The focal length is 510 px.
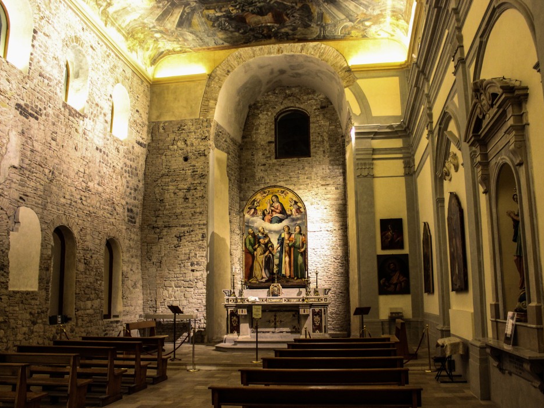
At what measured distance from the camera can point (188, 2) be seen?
14163 mm

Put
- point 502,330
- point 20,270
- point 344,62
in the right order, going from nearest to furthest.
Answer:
point 502,330 → point 20,270 → point 344,62

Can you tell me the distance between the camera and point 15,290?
396 inches

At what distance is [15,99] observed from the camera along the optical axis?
33.6ft

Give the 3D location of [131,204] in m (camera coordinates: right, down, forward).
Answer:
(-4.18, 0.03, 15.31)

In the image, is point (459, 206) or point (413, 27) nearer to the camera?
point (459, 206)

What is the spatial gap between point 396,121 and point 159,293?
864cm

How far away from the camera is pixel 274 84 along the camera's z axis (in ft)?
60.6

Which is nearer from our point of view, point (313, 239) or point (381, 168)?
point (381, 168)

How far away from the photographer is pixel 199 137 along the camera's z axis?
52.9ft

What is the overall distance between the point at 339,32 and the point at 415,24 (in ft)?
9.81

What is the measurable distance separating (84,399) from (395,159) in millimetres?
10110

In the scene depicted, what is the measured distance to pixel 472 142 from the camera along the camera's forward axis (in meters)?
6.34

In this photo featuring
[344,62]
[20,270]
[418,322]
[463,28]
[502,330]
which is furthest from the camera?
[344,62]

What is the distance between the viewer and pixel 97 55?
1368cm

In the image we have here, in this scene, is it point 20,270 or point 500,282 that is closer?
point 500,282

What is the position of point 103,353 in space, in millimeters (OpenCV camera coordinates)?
(-2340, 2088, 7155)

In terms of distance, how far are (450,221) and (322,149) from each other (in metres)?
9.80

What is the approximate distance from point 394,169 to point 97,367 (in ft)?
30.3

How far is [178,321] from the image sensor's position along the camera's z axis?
15.2 meters

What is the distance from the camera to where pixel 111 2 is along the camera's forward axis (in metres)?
13.5

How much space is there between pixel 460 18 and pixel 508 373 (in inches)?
189

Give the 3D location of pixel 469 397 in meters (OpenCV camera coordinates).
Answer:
(2.65, 2.60, 6.81)
